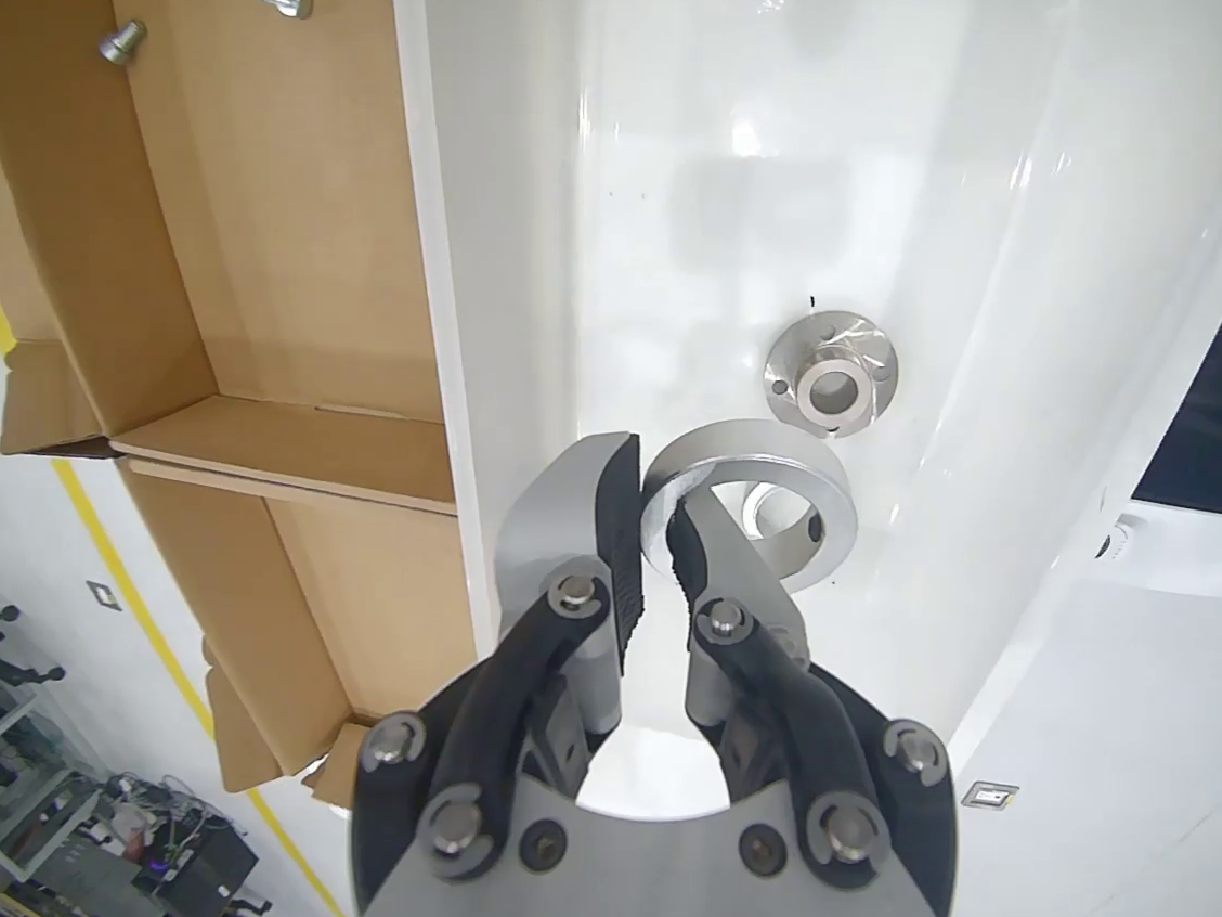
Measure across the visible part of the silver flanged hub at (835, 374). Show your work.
Actual size: about 5.5 cm
Opposite edges: (765, 374), (897, 374)
Size in pixels = 897 - 765 = 132 px
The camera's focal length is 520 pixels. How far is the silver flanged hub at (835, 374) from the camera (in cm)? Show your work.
Distance = focal length * actual size / size in pixels = 520 * 5.5 / 132 = 21.7 cm
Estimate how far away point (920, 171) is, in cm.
18.8
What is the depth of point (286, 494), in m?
0.245
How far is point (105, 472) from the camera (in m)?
1.420
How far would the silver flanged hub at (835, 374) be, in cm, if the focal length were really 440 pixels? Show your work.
Distance = focal length * actual size / size in pixels = 440 * 5.5 / 132 = 18.3 cm
